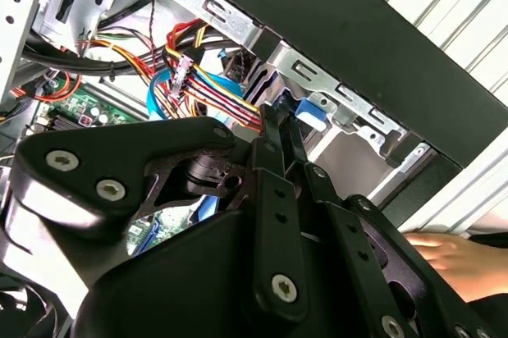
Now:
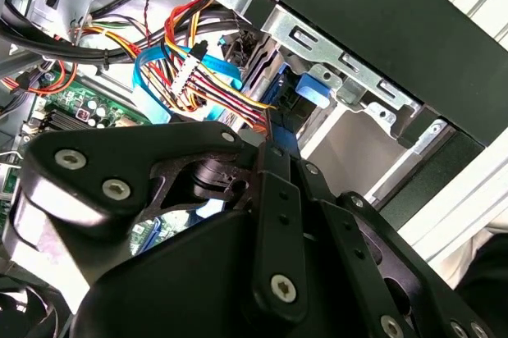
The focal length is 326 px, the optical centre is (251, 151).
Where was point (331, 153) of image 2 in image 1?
[324, 163]
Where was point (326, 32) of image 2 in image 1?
[325, 68]
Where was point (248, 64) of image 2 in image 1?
[247, 78]
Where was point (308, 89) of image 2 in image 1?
[306, 114]
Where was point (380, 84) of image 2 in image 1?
[371, 112]
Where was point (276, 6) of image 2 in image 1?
[280, 42]
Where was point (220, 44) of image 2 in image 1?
[220, 56]
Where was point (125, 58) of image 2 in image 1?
[130, 70]
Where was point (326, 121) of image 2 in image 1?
[321, 140]
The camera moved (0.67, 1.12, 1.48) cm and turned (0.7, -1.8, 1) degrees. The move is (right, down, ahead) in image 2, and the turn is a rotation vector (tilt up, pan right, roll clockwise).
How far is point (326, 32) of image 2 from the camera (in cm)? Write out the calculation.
Same point in image 1: (325, 68)
Lens distortion: small
With the camera's turn undone = (325, 68) rotated by (-0.7, 1.8, -1) degrees = (334, 70)
Disparity in y = 70 − 32 = 38 px
Pixels from centre = 70 − 151 = -81 px
Depth = (focal length × move down − pixels from centre × move ahead) / disparity = (326 × 1.12 − (-81) × 1.48) / 38 = (365.12 − (-119.88)) / 38 = 485 / 38 = 12.8 cm
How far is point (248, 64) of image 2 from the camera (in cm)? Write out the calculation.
Same point in image 1: (247, 78)
Lens distortion: small
With the camera's turn undone = (247, 78) rotated by (-0.7, 1.8, -1) degrees = (256, 82)
Disparity in y = 82 − 64 = 18 px
Pixels from centre = 82 − 151 = -69 px
Depth = (focal length × move down − pixels from centre × move ahead) / disparity = (326 × 1.12 − (-69) × 1.48) / 18 = (365.12 − (-102.12)) / 18 = 467.24 / 18 = 26.0 cm
